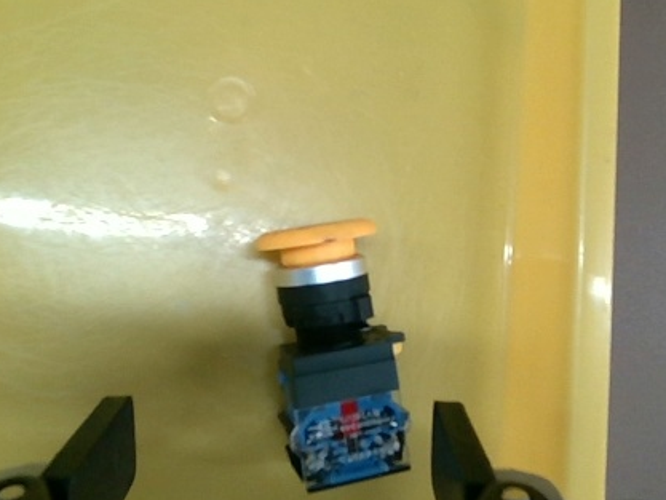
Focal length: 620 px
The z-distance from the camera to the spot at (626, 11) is 0.255 meters.
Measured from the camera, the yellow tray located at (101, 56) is 0.205 meters away.
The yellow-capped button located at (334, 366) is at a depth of 0.188 meters.
